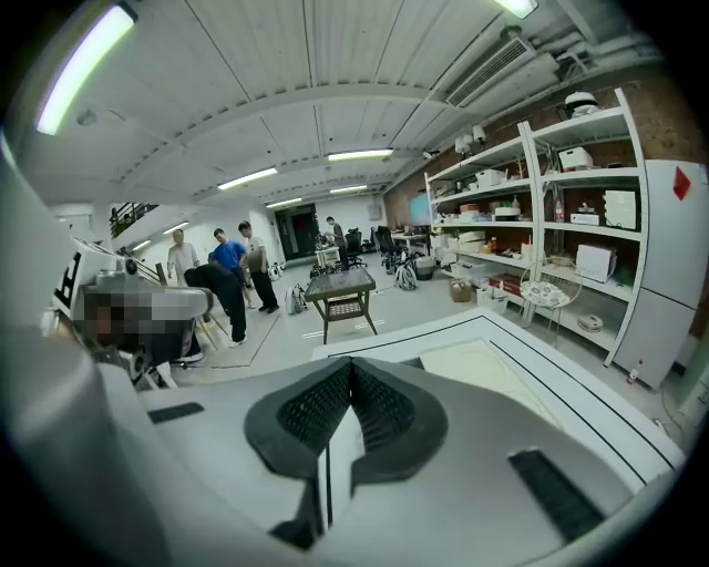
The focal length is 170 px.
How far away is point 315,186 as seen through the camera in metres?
4.857

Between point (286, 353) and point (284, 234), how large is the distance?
448.3 centimetres

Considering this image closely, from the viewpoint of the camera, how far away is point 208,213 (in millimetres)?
4152

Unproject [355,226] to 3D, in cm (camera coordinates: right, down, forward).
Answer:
(1.6, -169.7, 530.4)

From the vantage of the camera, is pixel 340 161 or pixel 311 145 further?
pixel 340 161

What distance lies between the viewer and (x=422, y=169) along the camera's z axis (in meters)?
3.653

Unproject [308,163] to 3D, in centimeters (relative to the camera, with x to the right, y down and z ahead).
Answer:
(-101.9, -255.6, 321.6)

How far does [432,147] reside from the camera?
3091mm

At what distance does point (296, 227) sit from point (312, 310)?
359.2 centimetres

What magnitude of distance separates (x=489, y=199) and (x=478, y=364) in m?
2.893

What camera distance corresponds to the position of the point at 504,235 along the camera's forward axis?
6.243 ft

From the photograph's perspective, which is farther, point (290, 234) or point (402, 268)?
point (290, 234)

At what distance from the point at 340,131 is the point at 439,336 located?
334.0cm

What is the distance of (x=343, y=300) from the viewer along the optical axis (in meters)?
1.953

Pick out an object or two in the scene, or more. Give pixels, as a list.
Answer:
- table (575, 388)

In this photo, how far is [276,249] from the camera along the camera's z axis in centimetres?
554.5

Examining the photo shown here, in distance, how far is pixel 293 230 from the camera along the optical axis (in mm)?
5233

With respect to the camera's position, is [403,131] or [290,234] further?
[290,234]
